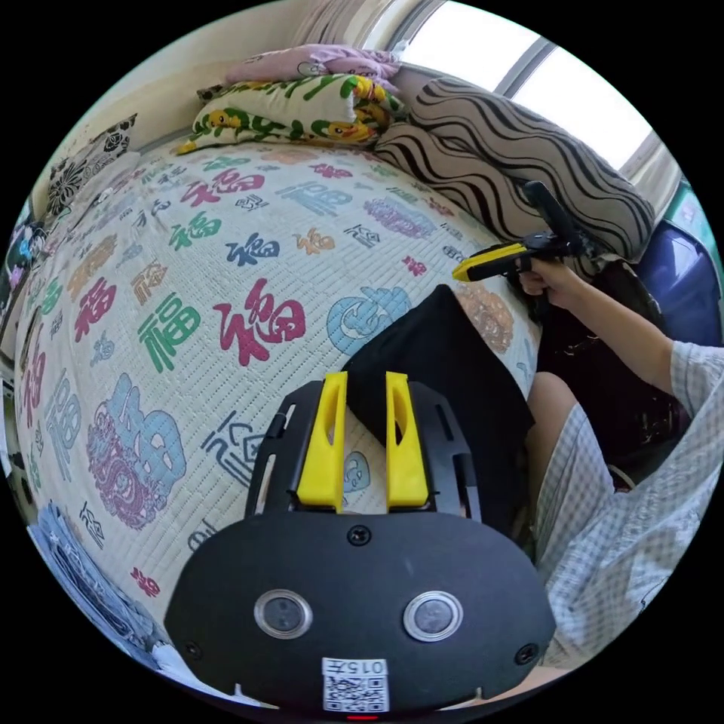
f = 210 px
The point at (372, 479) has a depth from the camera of 24.9 centimeters.
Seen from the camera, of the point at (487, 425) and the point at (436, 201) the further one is the point at (436, 201).
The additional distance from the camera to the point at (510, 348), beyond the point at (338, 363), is 12.6 centimeters.
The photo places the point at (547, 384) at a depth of 40.8 centimeters.
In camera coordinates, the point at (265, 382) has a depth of 24.8 centimeters.
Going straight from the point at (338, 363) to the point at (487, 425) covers 26.0 centimeters.
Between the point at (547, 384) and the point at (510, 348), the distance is 15.1 centimeters.
